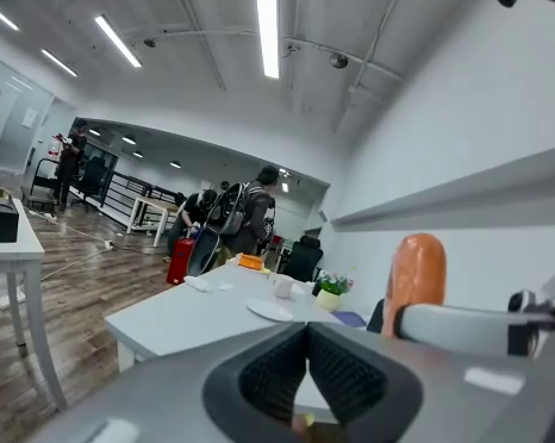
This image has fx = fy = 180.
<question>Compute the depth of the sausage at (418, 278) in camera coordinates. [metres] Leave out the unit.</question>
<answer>0.10</answer>
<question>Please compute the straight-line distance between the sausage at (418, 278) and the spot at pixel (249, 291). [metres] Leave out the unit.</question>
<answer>0.71</answer>
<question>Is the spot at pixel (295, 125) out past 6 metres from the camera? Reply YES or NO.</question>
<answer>NO.</answer>
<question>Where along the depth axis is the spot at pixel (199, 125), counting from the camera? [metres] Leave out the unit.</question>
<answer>3.07</answer>
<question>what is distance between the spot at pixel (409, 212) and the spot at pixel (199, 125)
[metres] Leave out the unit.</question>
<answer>3.55</answer>
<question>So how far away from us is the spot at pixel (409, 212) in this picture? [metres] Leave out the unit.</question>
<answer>1.09</answer>
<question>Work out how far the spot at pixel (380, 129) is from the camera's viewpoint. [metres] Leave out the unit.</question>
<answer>1.76</answer>
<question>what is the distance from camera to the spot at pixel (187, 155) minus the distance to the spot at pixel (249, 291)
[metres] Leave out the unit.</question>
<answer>3.96</answer>
